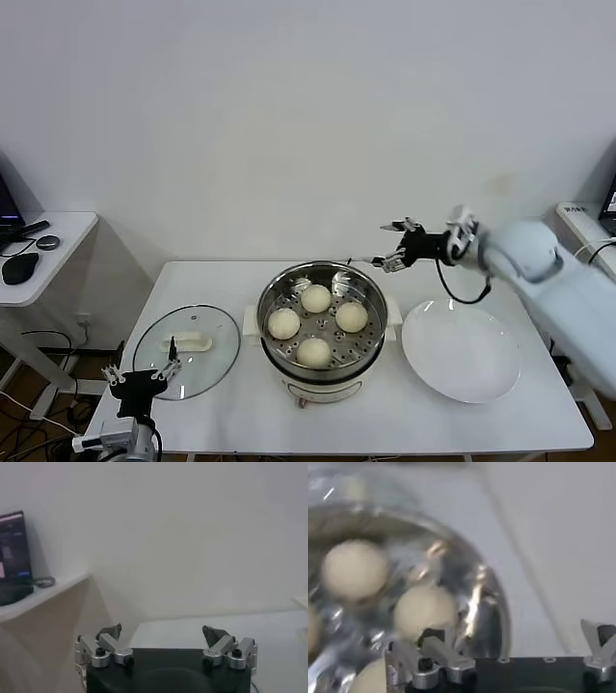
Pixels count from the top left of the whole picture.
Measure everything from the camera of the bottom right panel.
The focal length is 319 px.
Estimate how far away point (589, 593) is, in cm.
57.6
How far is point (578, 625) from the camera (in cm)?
59.2
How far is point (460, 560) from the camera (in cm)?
41.5
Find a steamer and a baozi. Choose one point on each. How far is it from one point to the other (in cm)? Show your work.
Steamer: pixel (484, 603), depth ≈ 38.3 cm
Baozi: pixel (355, 566), depth ≈ 37.0 cm
Difference across the image ≈ 15.6 cm
Depth difference = 38.3 - 37.0 = 1.3 cm
Straight-line distance = √(difference across the image² + depth difference²) = √(15.6² + 1.3²) = 15.7 cm
